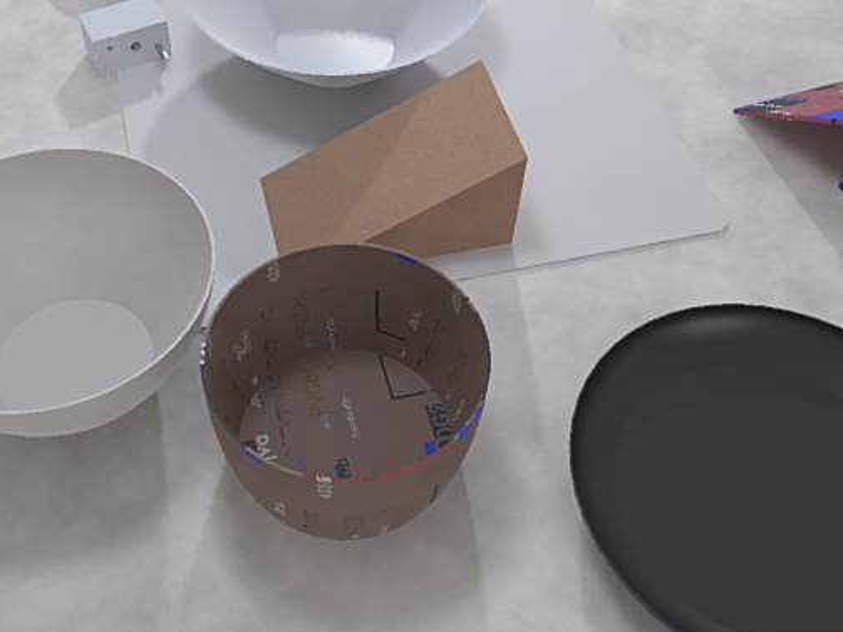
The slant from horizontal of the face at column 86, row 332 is 0 degrees.
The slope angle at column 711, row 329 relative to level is 41 degrees.
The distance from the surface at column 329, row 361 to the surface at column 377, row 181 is 13.1 centimetres.
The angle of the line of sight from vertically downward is 37 degrees.
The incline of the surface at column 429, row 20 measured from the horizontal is 45 degrees.
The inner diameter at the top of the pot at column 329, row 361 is 15.2 centimetres.
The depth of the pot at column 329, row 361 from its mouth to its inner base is 8.9 centimetres.
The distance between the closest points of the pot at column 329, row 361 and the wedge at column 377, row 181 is 5.5 centimetres.
